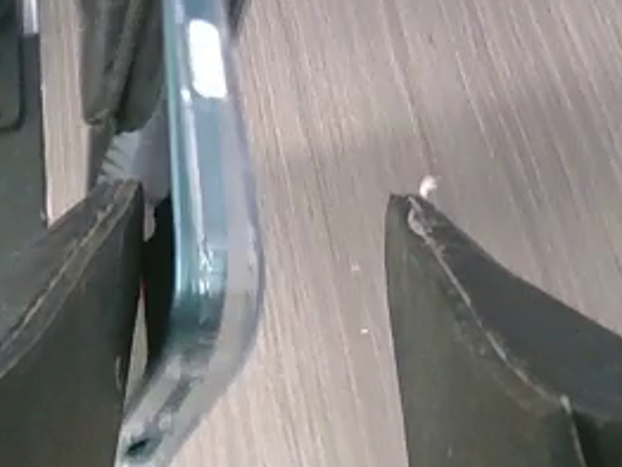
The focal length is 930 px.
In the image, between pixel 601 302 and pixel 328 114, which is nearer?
pixel 601 302

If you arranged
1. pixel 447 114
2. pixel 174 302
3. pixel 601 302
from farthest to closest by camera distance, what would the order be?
pixel 447 114
pixel 601 302
pixel 174 302

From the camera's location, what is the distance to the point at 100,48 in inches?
7.56

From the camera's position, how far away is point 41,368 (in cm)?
9.0

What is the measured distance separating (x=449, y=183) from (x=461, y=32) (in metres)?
0.097

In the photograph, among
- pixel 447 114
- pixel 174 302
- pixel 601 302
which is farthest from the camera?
pixel 447 114

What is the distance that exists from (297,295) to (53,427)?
42.0 cm

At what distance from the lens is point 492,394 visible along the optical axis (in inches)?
3.26

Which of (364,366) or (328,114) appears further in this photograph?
(328,114)

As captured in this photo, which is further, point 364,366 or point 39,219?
point 39,219

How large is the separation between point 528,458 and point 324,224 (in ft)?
1.489

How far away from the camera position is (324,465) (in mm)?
486

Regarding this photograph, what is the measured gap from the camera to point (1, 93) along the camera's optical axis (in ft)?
1.894

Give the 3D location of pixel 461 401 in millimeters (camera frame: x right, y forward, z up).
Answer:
(15, 96, -16)

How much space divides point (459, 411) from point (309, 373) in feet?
1.340

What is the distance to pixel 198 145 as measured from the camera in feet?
0.466

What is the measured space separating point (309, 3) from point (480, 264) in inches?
19.10

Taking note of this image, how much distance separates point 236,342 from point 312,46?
0.448 meters

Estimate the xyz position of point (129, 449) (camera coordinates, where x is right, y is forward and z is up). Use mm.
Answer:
(-29, 151, -33)

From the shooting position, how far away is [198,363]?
13.4 cm

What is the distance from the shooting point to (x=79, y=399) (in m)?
0.108

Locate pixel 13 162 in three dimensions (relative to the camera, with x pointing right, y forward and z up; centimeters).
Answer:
(-18.4, 56.8, 4.4)

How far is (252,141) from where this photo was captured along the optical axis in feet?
1.799
